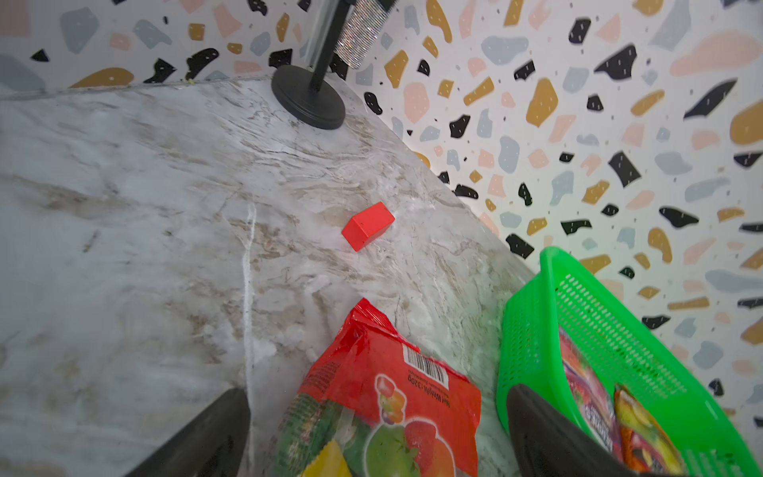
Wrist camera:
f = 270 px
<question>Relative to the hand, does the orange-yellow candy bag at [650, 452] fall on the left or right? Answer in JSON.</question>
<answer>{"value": "right"}</answer>
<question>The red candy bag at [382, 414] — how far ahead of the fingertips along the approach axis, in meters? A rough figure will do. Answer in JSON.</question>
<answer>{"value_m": 0.04}</answer>
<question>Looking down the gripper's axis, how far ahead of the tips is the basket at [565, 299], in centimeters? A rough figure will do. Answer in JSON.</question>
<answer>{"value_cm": 25}</answer>
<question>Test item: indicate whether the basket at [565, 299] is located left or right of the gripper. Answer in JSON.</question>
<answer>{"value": "right"}</answer>
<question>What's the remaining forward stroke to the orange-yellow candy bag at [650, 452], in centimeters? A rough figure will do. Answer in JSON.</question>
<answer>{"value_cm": 11}</answer>
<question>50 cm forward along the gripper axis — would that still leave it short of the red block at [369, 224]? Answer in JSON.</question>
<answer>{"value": false}</answer>
